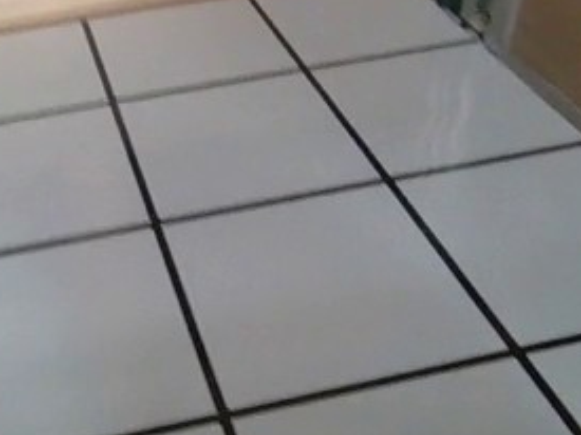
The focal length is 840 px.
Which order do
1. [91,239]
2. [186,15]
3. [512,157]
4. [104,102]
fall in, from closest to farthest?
[91,239] < [512,157] < [104,102] < [186,15]

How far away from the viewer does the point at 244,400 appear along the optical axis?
269 mm

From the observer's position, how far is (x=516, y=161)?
1.241 feet

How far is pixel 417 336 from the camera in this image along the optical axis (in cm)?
29.5

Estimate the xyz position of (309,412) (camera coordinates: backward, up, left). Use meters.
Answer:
(-0.267, -0.061, -0.005)

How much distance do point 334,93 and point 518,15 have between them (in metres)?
0.179

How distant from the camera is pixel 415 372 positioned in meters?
0.283

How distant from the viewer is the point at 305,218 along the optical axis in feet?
1.121

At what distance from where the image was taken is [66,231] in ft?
1.081

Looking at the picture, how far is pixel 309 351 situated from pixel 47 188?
0.463ft

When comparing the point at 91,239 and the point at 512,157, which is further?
the point at 512,157

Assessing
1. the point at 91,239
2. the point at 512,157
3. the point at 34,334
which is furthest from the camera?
the point at 512,157

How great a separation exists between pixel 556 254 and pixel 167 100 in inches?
7.51

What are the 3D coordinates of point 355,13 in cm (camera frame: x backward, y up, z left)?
(-48.9, 11.6, -3.6)

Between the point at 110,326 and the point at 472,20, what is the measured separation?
34.8 cm

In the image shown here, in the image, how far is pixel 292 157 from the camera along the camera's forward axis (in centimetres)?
37.6

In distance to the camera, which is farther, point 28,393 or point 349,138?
point 349,138

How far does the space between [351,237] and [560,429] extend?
104mm

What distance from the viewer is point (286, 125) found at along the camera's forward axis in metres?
0.396

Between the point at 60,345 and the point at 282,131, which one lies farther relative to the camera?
the point at 282,131

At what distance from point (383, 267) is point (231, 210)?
6.6 centimetres

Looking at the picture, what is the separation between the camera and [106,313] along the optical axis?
0.296m

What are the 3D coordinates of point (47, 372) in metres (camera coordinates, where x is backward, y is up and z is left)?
(-0.272, -0.052, 0.081)
